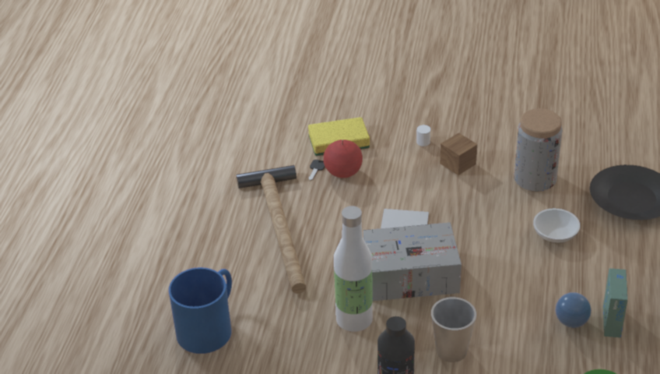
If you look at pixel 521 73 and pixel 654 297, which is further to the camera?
pixel 521 73

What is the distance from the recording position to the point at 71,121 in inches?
94.93

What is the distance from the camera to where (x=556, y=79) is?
2.469 m

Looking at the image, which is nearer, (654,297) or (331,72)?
(654,297)

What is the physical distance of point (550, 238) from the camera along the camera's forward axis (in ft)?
6.796

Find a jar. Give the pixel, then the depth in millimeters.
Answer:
(538, 149), 2131 millimeters

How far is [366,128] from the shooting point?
236.3 cm

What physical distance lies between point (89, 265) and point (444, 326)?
24.96 inches

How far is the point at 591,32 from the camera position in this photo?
2.598 m

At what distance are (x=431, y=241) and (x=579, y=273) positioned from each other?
0.854ft

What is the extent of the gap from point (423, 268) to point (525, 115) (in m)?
0.376

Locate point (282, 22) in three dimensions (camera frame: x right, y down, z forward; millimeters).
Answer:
(-105, -364, 2666)

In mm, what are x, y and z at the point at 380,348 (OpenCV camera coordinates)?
(75, 242, 1799)

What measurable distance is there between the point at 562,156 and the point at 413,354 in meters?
0.642

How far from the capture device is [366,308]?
192.7 centimetres

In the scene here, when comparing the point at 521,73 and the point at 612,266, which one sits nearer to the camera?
the point at 612,266

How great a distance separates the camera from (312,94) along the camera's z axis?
2.455 metres

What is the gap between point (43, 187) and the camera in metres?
2.255
